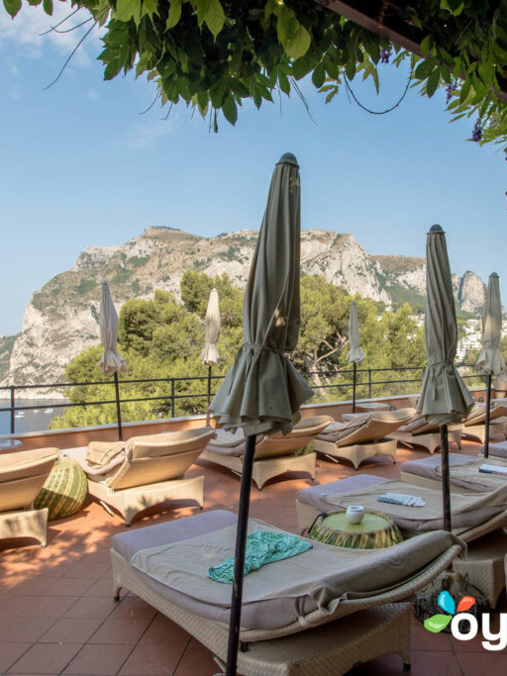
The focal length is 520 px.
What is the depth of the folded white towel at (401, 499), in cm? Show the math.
Edges: (378, 496), (425, 502)
Physical span ≈ 32.0 cm
Span in the image = √((425 − 378)² + (502 − 496)²) = 47 px
Distance from the camera = focal length × physical span ÷ span in the image = 520 × 32.0 ÷ 47 = 354.0 cm
